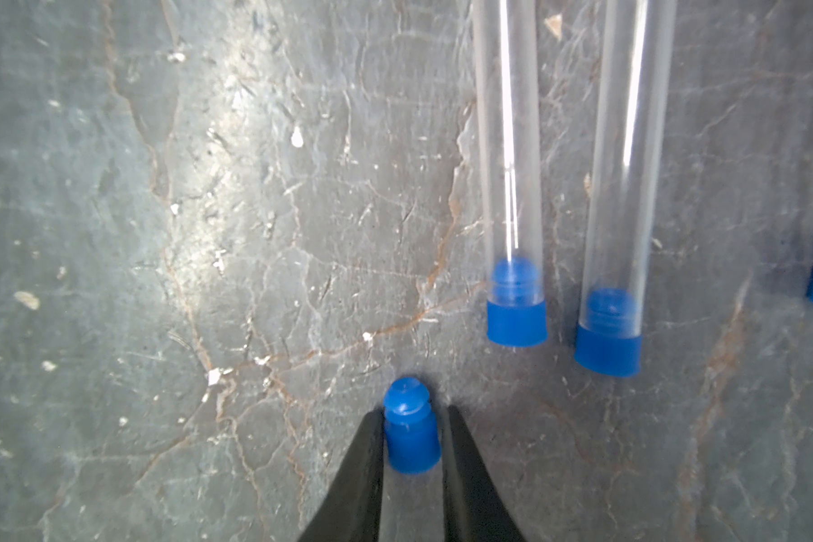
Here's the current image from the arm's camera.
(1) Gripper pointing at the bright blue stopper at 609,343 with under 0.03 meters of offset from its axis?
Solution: no
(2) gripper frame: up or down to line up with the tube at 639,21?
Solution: up
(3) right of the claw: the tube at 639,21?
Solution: yes
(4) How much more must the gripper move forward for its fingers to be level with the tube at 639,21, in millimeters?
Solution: 41
